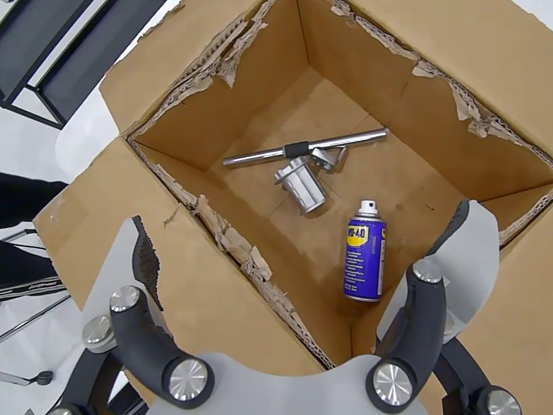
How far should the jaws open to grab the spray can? Around 4.5cm.
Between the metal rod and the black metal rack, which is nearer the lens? The metal rod.
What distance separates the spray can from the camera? Around 31.3cm.
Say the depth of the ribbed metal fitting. Around 34.4cm.
